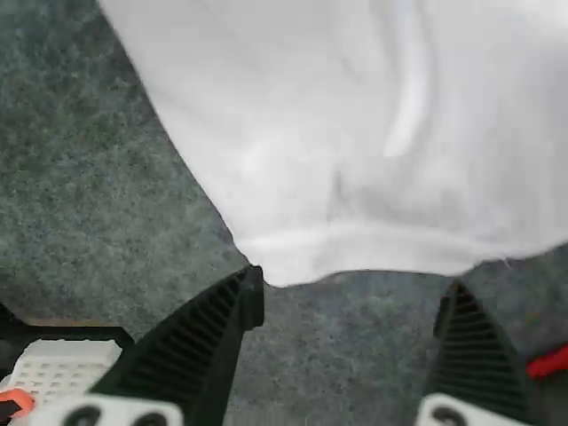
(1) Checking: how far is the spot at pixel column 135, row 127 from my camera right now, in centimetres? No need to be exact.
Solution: 20 cm
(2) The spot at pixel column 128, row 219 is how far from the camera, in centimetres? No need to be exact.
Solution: 22 cm
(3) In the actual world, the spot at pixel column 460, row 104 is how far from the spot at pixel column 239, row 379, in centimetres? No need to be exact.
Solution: 21 cm
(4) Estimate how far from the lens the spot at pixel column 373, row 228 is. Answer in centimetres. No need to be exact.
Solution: 22 cm
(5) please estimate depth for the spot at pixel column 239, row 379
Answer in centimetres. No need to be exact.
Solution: 27 cm
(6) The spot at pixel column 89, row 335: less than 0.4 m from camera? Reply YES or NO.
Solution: YES
